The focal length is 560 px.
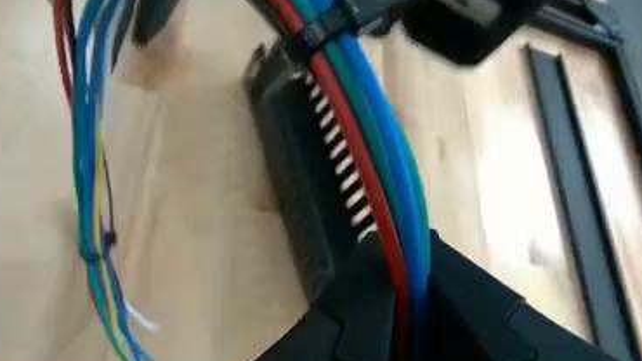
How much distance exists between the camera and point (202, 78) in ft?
1.456

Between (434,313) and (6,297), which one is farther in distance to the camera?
(6,297)

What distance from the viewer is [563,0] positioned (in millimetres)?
708

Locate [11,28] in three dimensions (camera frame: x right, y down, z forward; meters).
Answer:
(-0.213, -0.105, 0.398)

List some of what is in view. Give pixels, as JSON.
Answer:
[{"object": "cables", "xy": [330, 47]}]

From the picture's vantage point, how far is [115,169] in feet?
1.253

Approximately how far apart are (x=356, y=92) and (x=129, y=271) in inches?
12.08

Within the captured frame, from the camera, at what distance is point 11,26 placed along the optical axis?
399 millimetres

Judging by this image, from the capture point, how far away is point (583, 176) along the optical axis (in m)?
0.572

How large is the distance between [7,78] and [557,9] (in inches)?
24.79

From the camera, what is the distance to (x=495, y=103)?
0.576 m

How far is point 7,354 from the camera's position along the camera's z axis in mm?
310

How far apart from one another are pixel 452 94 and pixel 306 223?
0.243 m

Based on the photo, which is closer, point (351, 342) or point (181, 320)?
point (351, 342)

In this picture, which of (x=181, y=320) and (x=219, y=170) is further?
(x=219, y=170)

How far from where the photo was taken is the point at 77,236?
0.351 m

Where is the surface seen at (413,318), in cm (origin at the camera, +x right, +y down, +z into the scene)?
(1.4, 2.0, 8.2)

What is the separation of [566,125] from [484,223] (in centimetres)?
19.1
